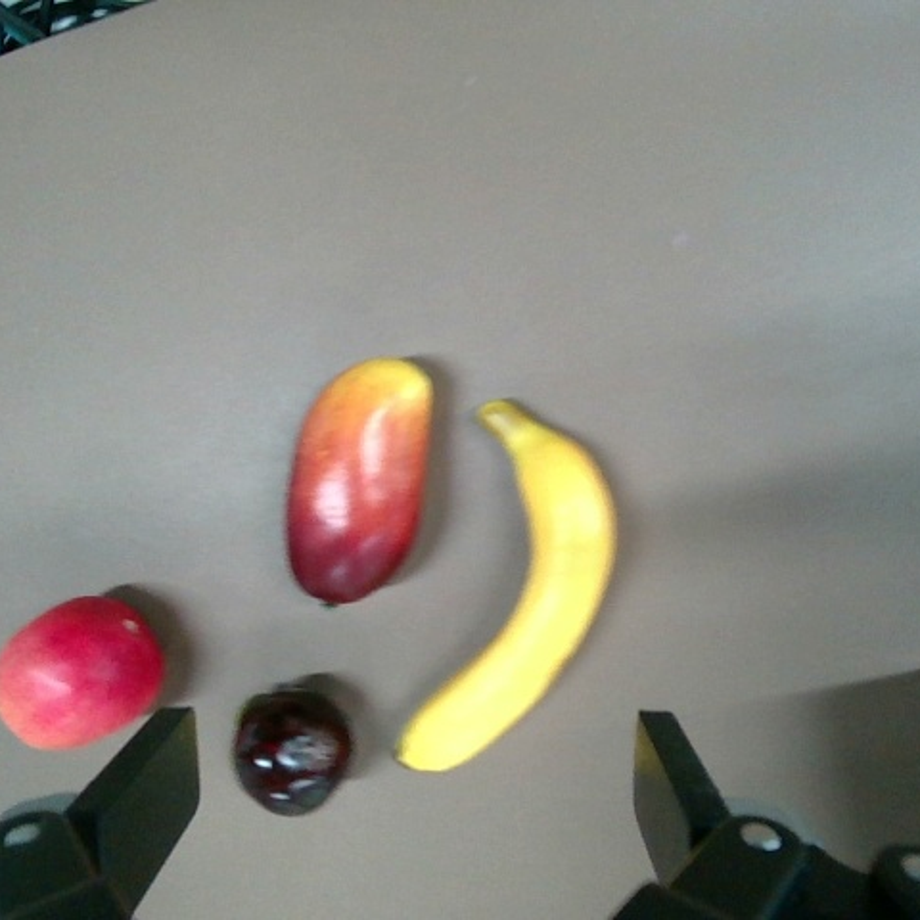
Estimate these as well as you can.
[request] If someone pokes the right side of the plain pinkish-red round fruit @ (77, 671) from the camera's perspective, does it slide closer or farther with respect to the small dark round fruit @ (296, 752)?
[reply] Farther.
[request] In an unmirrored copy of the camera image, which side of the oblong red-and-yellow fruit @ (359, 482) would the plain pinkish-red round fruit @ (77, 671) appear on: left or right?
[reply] Left.
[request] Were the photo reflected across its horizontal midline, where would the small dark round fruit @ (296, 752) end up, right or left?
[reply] Left.
